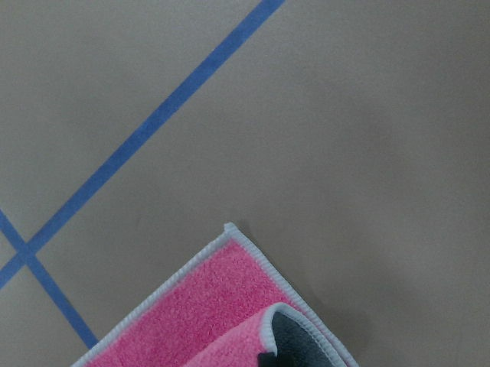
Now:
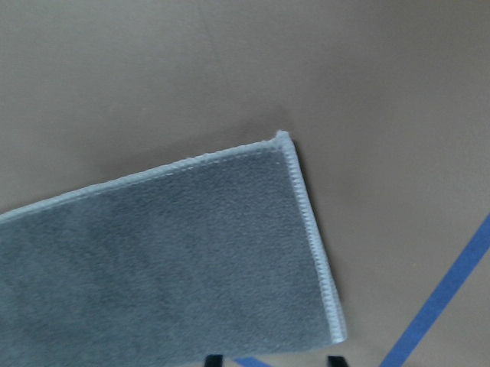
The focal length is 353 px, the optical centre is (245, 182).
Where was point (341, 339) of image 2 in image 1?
out of view
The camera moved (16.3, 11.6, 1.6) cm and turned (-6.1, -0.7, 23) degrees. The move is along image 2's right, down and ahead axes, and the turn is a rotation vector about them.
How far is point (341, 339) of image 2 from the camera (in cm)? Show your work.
Same point in image 1: out of view, so can't triangulate
Estimated depth ≈ 20.5 cm
